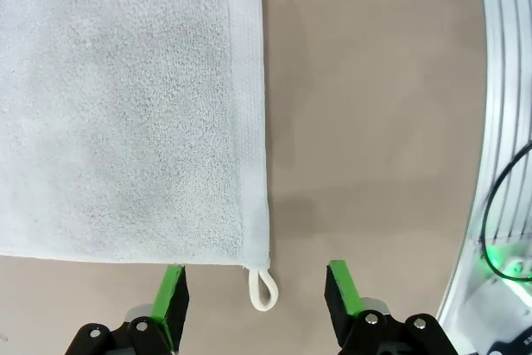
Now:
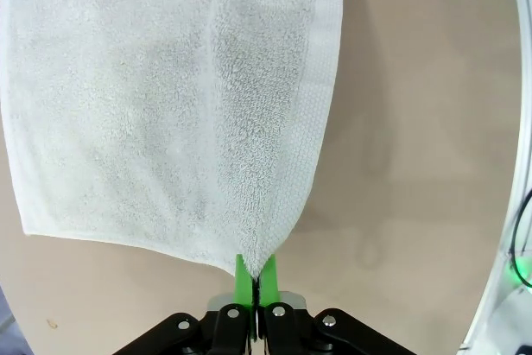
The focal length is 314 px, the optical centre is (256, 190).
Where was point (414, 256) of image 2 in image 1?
[352, 266]
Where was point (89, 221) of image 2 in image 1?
[8, 237]
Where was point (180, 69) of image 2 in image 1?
[63, 70]
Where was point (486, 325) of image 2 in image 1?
[458, 316]
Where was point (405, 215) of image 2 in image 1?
[335, 220]
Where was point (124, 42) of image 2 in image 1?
[13, 48]
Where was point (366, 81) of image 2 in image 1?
[271, 60]
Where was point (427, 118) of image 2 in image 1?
[356, 101]
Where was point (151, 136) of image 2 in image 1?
[44, 146]
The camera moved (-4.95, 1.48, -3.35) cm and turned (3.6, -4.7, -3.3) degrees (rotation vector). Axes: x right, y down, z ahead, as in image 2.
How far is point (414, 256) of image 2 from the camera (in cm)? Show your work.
In image 1: (352, 266)
Lens distortion: too large to triangulate
Depth ≈ 22.7 cm
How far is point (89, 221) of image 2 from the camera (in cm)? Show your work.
In image 1: (8, 237)
Lens distortion: too large to triangulate
Depth ≈ 26.3 cm
